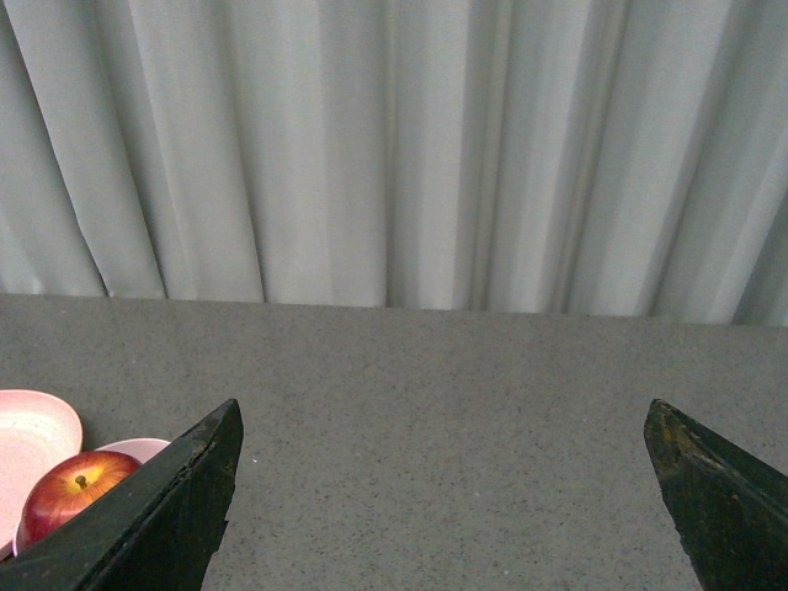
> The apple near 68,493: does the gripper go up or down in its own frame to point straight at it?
Down.
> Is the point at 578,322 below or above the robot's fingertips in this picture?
Above.
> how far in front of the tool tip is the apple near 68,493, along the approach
134 mm.
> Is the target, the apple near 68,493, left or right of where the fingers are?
Left.
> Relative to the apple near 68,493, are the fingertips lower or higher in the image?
Higher.
